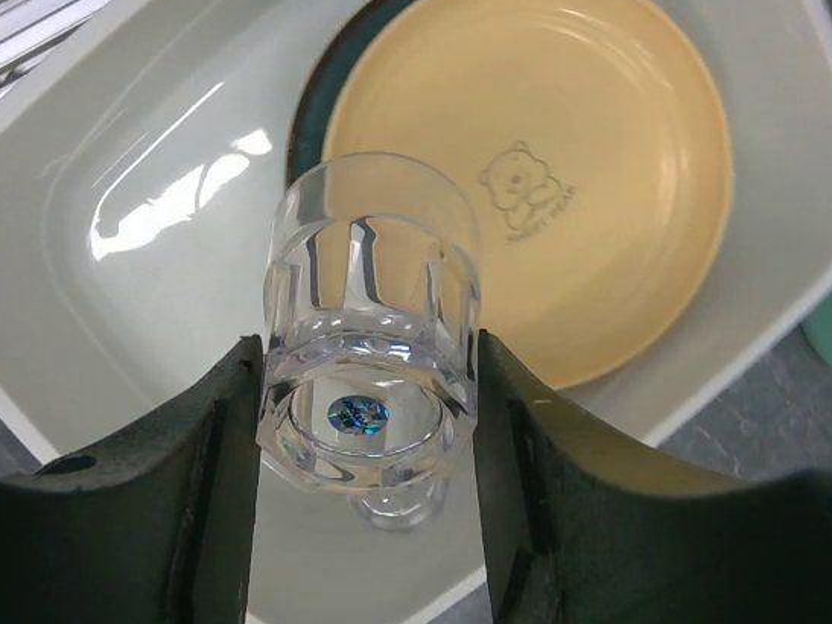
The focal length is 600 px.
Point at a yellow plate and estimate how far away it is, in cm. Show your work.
Position in the image: (539, 81)
Opposite edges: (415, 1), (693, 295)
Size in the image = sqrt((693 - 415)^2 + (295 - 1)^2) = 405 px
Physical size ≈ 19.5 cm
Depth = focal length * physical size / size in the image = 600 * 19.5 / 405 = 28.9 cm
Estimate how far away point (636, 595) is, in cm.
6.1
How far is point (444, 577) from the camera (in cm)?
27.1
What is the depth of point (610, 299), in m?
0.310
